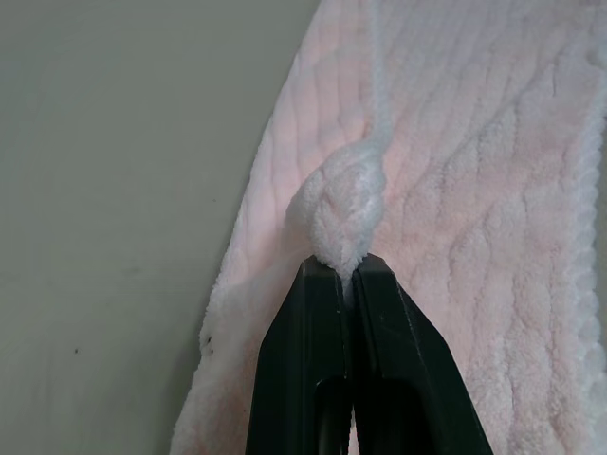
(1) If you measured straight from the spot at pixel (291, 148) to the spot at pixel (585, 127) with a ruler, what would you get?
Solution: It comes to 14.2 centimetres.
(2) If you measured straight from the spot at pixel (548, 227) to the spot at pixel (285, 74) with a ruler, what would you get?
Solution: It comes to 18.2 centimetres.
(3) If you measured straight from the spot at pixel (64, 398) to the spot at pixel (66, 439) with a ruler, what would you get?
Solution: It comes to 1.7 centimetres.
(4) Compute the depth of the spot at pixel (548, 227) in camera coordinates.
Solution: 15.1 centimetres.
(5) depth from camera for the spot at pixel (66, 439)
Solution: Approximately 15.1 centimetres.
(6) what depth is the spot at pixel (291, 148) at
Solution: About 20.1 centimetres.
